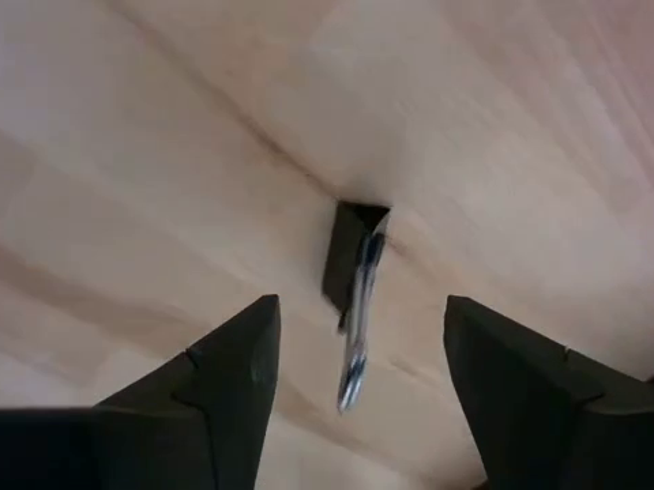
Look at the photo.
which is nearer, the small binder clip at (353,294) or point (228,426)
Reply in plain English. Comparing how far the small binder clip at (353,294) and point (228,426) are from the camera, the nearer is point (228,426).
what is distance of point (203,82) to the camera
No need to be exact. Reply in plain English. Seen from the camera, point (203,82) lies at a depth of 11 centimetres.
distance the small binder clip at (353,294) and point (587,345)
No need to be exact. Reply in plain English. In the real scene, the small binder clip at (353,294) and point (587,345) are separated by 10 centimetres, point to point.
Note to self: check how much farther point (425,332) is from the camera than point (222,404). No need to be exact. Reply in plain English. Compared with point (222,404), point (425,332) is farther from the lens by 9 centimetres.
